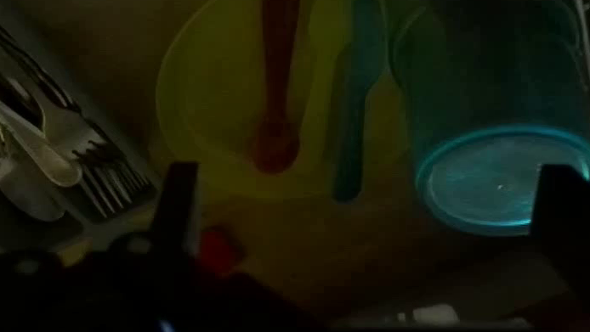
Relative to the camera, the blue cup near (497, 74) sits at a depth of 9 inches.
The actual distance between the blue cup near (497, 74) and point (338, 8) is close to 6 inches.
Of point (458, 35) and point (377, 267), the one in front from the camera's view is point (458, 35).
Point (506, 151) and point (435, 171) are 1 inch apart.
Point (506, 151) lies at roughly 9 inches from the camera.
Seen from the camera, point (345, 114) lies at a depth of 16 inches.
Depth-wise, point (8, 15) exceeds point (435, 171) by 2 inches.
